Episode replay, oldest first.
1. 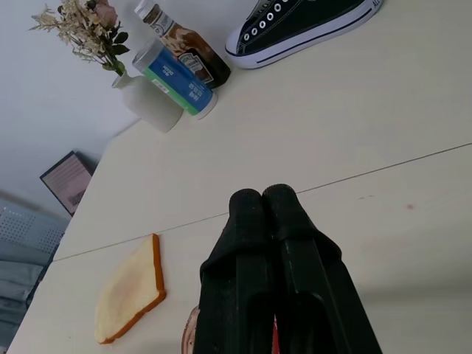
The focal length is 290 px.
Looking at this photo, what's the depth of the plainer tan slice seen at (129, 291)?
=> Roughly 15.3 inches from the viewpoint.
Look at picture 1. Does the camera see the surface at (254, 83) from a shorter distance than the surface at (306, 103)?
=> No
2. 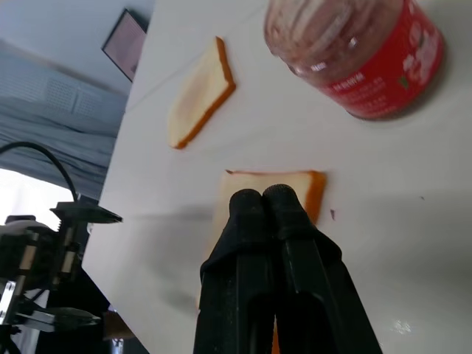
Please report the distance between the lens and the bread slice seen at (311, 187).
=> Approximately 7.3 inches.
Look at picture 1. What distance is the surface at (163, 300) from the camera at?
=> About 13.8 inches.
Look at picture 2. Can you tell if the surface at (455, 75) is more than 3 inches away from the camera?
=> Yes
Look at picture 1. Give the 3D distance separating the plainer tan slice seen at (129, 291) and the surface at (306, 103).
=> approx 13.2 inches
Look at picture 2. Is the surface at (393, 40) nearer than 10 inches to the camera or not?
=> Yes
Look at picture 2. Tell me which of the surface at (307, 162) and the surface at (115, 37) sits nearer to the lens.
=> It's the surface at (307, 162).
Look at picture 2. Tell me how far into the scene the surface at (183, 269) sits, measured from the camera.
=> 11.7 inches from the camera.
